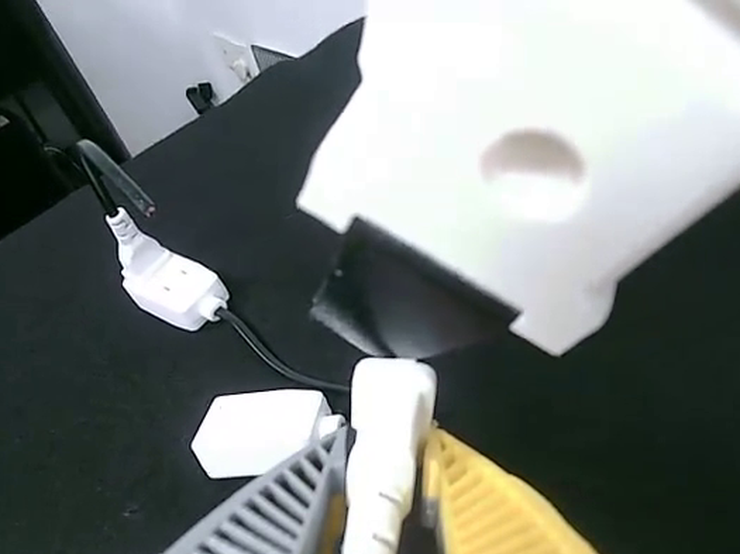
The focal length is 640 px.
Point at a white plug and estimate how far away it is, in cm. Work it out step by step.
Pixel: (386, 409)
Edges: (346, 480), (415, 486)
Span in the image = √((415 - 346)² + (486 - 480)²) = 69 px
Actual span ≈ 1.2 cm
Depth = focal length × actual span / span in the image = 640 × 1.2 / 69 = 11.1 cm
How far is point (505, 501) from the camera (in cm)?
10.3
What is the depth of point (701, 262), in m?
0.32
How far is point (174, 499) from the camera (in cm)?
29.5
